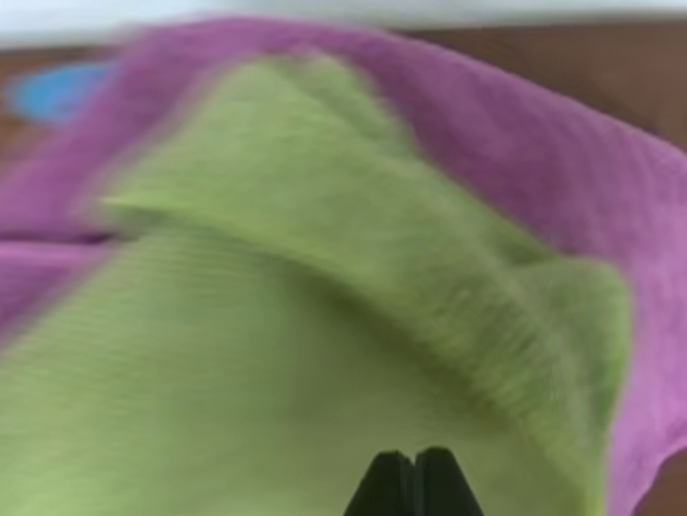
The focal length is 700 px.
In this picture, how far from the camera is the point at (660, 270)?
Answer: Around 0.220 meters
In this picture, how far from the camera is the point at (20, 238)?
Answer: Around 0.162 meters
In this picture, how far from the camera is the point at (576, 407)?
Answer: Around 0.136 meters
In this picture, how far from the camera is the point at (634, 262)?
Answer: Around 0.214 meters
